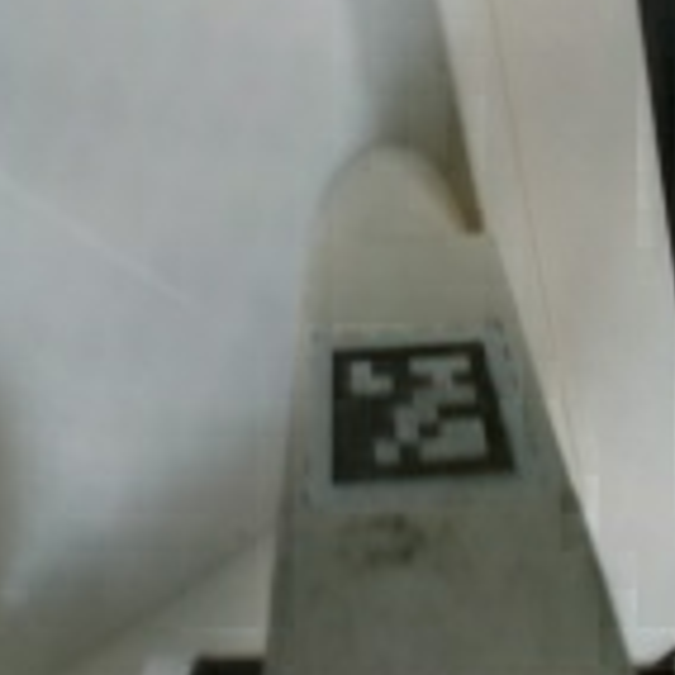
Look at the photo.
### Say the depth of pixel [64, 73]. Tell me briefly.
Looking through the camera, pixel [64, 73] is about 5.4 inches away.

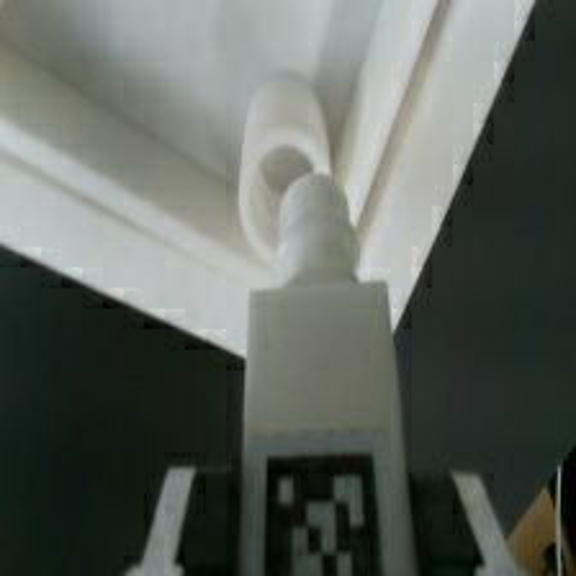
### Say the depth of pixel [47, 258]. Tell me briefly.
Looking through the camera, pixel [47, 258] is about 5.6 inches away.

